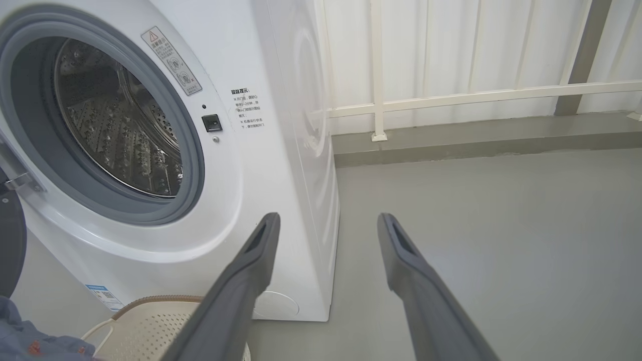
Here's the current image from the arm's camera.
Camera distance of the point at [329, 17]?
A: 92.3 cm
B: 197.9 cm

A

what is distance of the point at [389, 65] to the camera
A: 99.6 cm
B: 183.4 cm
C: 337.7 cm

A

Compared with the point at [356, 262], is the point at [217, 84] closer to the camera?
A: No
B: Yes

B

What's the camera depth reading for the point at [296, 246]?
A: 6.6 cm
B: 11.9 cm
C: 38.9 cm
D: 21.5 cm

C

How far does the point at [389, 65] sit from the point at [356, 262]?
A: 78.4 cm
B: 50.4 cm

A

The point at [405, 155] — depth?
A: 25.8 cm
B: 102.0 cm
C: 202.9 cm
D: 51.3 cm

B

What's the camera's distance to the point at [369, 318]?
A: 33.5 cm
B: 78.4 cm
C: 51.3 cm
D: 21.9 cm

C

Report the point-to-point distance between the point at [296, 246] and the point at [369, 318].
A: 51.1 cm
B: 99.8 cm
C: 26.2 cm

C

